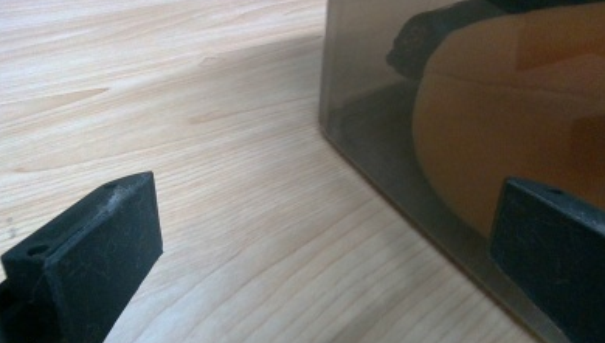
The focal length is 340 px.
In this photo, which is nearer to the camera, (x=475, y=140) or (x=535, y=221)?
(x=535, y=221)

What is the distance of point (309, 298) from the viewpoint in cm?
14.2

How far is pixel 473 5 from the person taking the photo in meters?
0.116

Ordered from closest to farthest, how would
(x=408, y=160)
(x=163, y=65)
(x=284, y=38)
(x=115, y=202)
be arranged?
(x=115, y=202) < (x=408, y=160) < (x=163, y=65) < (x=284, y=38)

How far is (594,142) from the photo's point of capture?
0.103 metres

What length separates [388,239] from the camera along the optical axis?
16.7 centimetres

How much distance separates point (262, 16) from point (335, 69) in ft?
0.561

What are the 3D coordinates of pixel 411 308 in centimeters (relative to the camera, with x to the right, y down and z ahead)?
(4.7, 5.9, 14.6)

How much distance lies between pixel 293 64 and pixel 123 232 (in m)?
0.216

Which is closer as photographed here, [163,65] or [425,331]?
[425,331]

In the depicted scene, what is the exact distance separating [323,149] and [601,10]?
133 mm

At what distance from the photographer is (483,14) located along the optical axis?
0.375 feet

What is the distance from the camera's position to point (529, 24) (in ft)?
0.346

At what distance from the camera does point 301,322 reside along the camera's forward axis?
136 mm

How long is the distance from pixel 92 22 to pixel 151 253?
267 millimetres

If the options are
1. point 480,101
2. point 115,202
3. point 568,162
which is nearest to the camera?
point 115,202

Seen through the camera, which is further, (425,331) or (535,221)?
(425,331)

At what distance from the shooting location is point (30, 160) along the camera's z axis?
0.562ft

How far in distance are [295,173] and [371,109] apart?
5.4 cm

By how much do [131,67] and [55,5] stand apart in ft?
0.390

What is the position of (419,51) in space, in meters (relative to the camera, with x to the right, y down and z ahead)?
(0.047, -0.048, 0.136)

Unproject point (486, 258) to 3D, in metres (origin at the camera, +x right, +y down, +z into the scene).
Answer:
(0.080, 0.038, 0.147)

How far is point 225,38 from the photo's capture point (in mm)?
278
